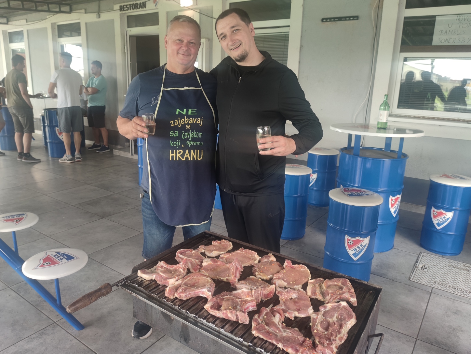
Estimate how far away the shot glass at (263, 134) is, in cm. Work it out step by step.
Endpoints: (263, 126), (264, 150)
Physical span: about 10.6 cm
Span in pixels = sqrt((264 - 263)^2 + (150 - 126)^2) = 24 px
Focal length: about 330 px
Distance from the camera = focal length * physical span / span in pixels = 330 * 10.6 / 24 = 145.8 cm
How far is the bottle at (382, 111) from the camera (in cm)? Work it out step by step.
Endpoints: (386, 94), (381, 128)
Physical span: about 32.2 cm
Span in pixels = sqrt((386 - 381)^2 + (128 - 94)^2) = 34 px
Distance from the camera = focal length * physical span / span in pixels = 330 * 32.2 / 34 = 312.5 cm
